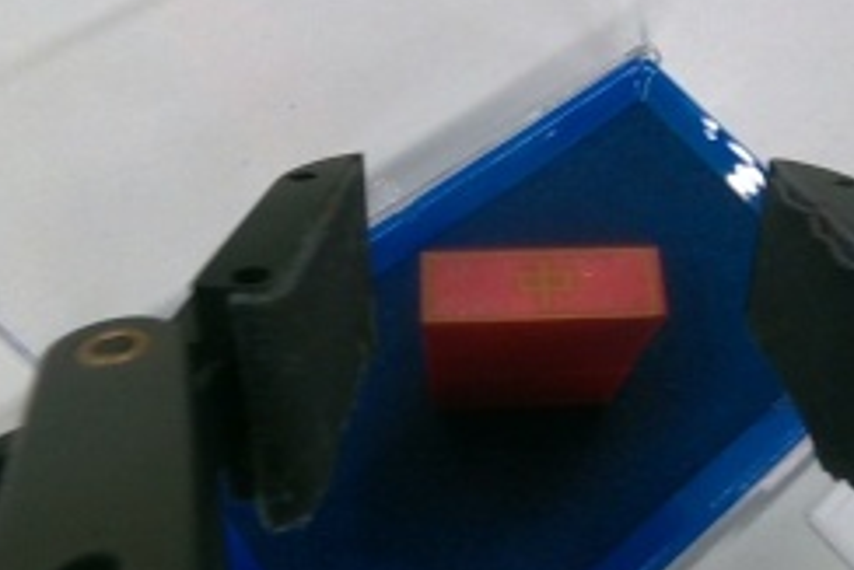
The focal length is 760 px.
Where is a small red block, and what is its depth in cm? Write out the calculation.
Location: (544, 323)
Endpoints: (425, 330), (659, 324)
Apparent span = √((659 − 425)² + (330 − 324)²) = 234 px
Real span ≈ 3.1 cm
Depth = focal length × real span / apparent span = 760 × 3.1 / 234 = 10.1 cm
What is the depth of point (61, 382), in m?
0.069
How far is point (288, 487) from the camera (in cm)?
8.2
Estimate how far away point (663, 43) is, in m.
0.194
